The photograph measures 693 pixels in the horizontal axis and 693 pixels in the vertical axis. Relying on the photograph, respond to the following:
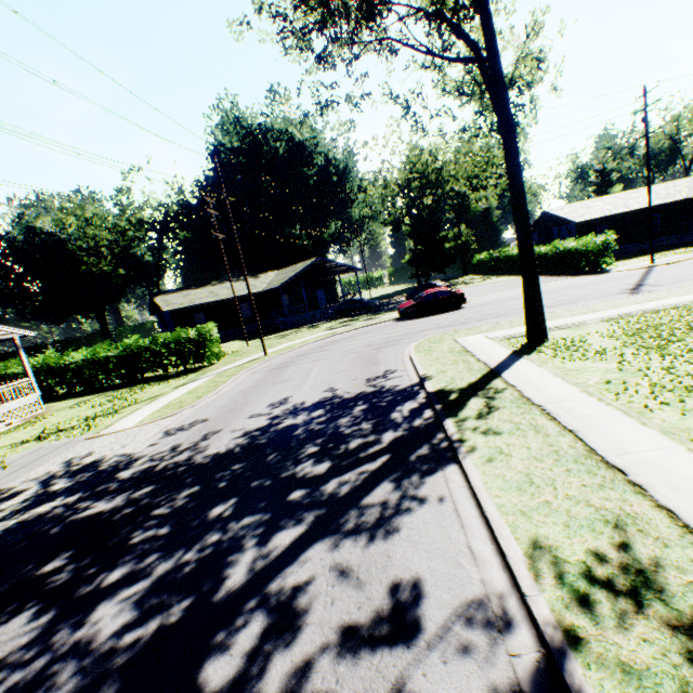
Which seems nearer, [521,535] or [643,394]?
[521,535]

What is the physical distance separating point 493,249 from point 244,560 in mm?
74698

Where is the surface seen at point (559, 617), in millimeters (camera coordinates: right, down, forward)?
(2069, 2637, 3369)

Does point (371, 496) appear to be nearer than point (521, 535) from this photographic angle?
No

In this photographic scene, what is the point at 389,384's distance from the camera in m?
11.7

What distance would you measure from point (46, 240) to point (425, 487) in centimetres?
7515

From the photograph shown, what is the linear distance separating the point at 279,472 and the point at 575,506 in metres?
5.33

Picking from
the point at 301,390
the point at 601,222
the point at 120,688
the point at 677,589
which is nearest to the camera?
the point at 677,589

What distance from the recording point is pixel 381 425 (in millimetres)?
8719

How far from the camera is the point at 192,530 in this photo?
6.12 meters

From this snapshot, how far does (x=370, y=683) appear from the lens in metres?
3.26

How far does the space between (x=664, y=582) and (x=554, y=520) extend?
1150mm

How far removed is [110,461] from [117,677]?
759cm

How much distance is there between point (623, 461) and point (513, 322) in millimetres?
12048

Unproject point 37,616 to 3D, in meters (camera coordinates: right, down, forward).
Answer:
(-4.37, 3.82, 4.90)

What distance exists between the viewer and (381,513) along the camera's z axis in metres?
5.52

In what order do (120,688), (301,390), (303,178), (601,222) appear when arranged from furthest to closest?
(303,178)
(601,222)
(301,390)
(120,688)

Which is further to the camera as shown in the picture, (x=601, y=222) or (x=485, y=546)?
(x=601, y=222)

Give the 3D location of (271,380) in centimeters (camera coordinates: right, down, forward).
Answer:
(-342, 155, 1574)

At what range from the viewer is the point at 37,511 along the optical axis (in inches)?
313

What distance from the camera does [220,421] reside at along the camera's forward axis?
11539mm

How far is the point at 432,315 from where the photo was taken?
2442 centimetres

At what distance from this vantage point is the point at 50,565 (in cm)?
596
